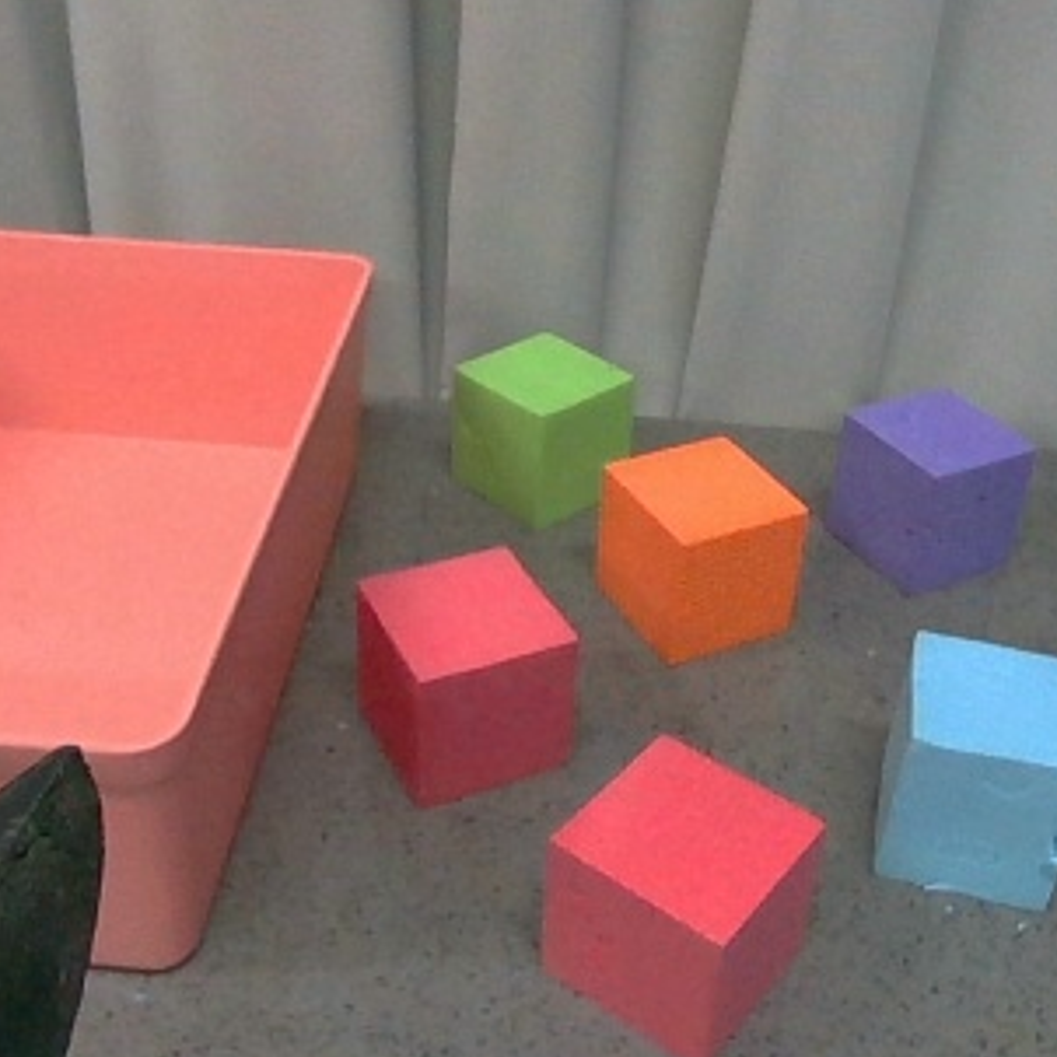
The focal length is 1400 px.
Would shifting the block @ (680, 876) a little to the left in the picture bring it closer to the purple cube @ (932, 477) there?
[a] yes
[b] no
b
With pixel x increasing to the right, is the purple cube @ (932, 477)'s x-coordinate minus the image centre's x negative or positive?
[a] positive
[b] negative
a
If the gripper always grabs whichever remaining object is closest to the camera, would it grab the purple cube @ (932, 477) earlier than the block @ (680, 876)?
[a] no
[b] yes
a
